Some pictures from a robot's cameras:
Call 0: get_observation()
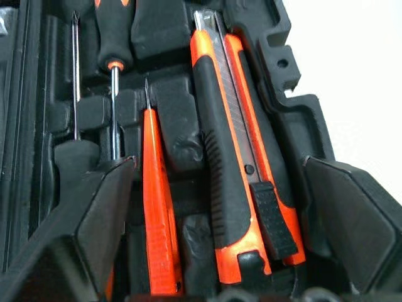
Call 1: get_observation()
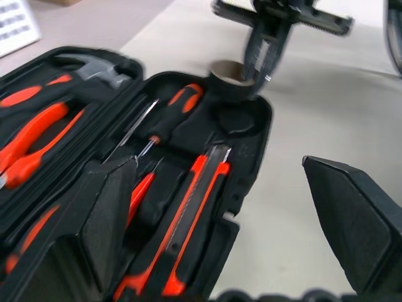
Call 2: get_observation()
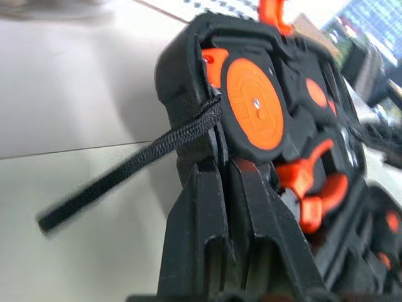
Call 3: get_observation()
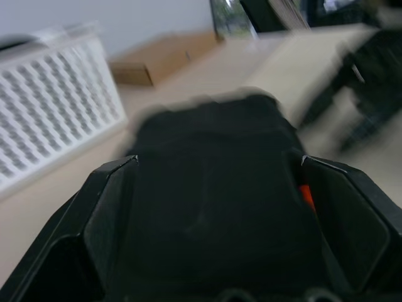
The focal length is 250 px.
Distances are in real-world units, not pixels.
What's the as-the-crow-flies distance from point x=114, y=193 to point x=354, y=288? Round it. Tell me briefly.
Approximately 0.07 m.
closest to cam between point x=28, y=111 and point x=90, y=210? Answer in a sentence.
Point x=90, y=210 is closer.
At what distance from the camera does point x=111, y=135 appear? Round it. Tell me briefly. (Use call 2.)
0.15 m from the camera.
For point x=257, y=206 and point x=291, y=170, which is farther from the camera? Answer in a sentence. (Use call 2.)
Point x=291, y=170, it's more distant.
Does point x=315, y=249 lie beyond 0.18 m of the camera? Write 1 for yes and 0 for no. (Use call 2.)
0
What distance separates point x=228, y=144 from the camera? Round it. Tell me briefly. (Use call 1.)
Looks like 0.22 m.
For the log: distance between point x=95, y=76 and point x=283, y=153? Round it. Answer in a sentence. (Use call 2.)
My estimate is 0.13 m.
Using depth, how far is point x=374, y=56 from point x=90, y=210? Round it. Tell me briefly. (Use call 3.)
0.22 m
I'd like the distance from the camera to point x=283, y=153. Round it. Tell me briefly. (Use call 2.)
Approximately 0.14 m.
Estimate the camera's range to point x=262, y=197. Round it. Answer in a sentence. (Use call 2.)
It's roughly 0.07 m from the lens.
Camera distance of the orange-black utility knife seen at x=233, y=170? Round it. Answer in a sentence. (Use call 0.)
The camera is 0.11 m from the orange-black utility knife seen at x=233, y=170.
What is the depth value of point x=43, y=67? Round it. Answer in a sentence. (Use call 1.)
It's about 0.28 m away.
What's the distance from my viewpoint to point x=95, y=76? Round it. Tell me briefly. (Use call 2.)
Close to 0.17 m.
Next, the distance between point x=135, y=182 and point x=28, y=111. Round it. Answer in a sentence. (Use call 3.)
They're about 0.25 m apart.
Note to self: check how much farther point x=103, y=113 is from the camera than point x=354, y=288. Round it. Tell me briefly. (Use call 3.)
Around 0.26 m, I think.
